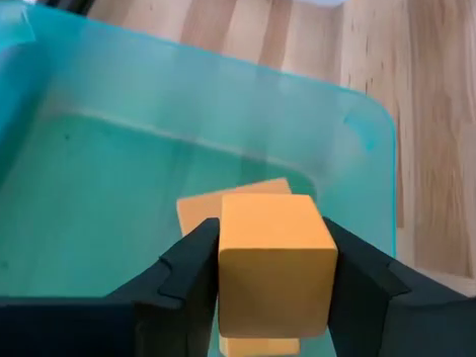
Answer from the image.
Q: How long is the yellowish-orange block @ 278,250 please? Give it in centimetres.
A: 4.1 centimetres.
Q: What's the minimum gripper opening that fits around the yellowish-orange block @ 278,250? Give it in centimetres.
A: 2.9 centimetres.
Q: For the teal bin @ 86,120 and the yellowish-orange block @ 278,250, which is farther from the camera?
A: The teal bin.
